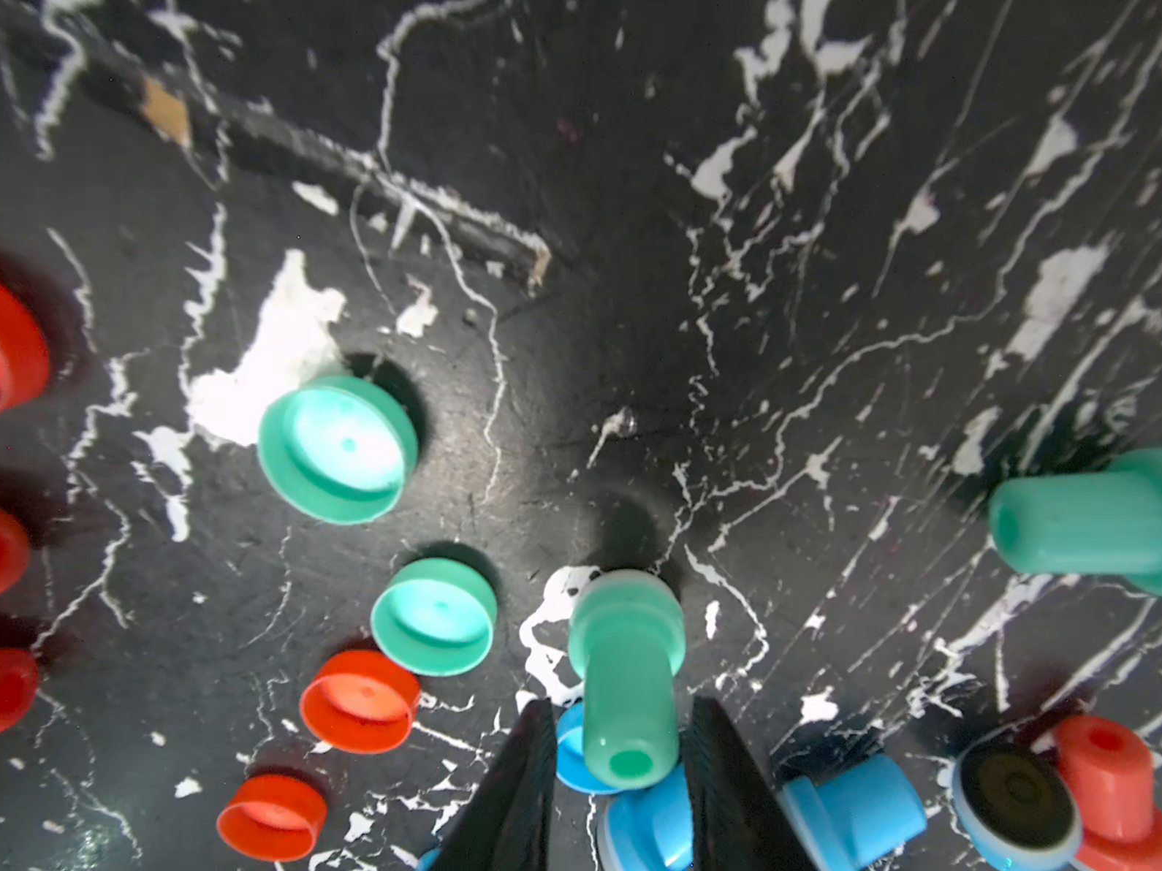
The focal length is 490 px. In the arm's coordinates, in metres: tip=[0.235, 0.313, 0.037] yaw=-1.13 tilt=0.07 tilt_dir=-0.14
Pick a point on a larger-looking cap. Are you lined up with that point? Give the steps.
Larger-looking cap: at (337, 447)
Spot straight below the gripper: (626, 623)
Error right in the picture ≈ -0.057 m
Error up in the picture ≈ 0.045 m
Picture right, in the arm's axes = (cos(yaw), sin(yaw)) = (cos(-1.13), sin(-1.13)) = (0.427, -0.904)
Picture up, in the arm's axes = (-sin(yaw), cos(yaw)) = (0.904, 0.427)
Move = error right × picture right + error up × picture up = -0.057 × (0.427, -0.904) + 0.045 × (0.904, 0.427) = (0.016, 0.071) m
Target = tip + move = (0.235, 0.313) + (0.016, 0.071) = (0.251, 0.384) m
Distance to move = √(0.016² + 0.071²) = 0.073 m
Lined up (within 0.02 m)? 0.073 ≥ 0.02, so no
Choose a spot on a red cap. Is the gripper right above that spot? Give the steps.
Red cap: at (358, 710)
Spot straight below the gripper: (626, 623)
Error right in the picture ≈ -0.069 m
Error up in the picture ≈ -0.026 m
Picture right, in the arm's axes = (cos(yaw), sin(yaw)) = (cos(-1.13), sin(-1.13)) = (0.427, -0.904)
Picture up, in the arm's axes = (-sin(yaw), cos(yaw)) = (0.904, 0.427)
Move = error right × picture right + error up × picture up = -0.069 × (0.427, -0.904) + (-0.026) × (0.904, 0.427) = (-0.053, 0.051) m
Target = tip + move = (0.235, 0.313) + (-0.053, 0.051) = (0.182, 0.364) m
Distance to move = √((-0.053)² + 0.051²) = 0.074 m
Lined up (within 0.02 m)? 0.074 ≥ 0.02, so no
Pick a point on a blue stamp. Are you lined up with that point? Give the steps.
Blue stamp: at (858, 809)
Spot straight below the gripper: (626, 623)
Error right in the picture ≈ 0.061 m
Error up in the picture ≈ -0.047 m
Picture right, in the arm's axes = (cos(yaw), sin(yaw)) = (cos(-1.13), sin(-1.13)) = (0.427, -0.904)
Picture up, in the arm's axes = (-sin(yaw), cos(yaw)) = (0.904, 0.427)
Move = error right × picture right + error up × picture up = 0.061 × (0.427, -0.904) + (-0.047) × (0.904, 0.427) = (-0.016, -0.075) m
Target = tip + move = (0.235, 0.313) + (-0.016, -0.075) = (0.219, 0.238) m
Distance to move = √((-0.016)² + (-0.075)²) = 0.077 m
Lined up (within 0.02 m)? 0.077 ≥ 0.02, so no
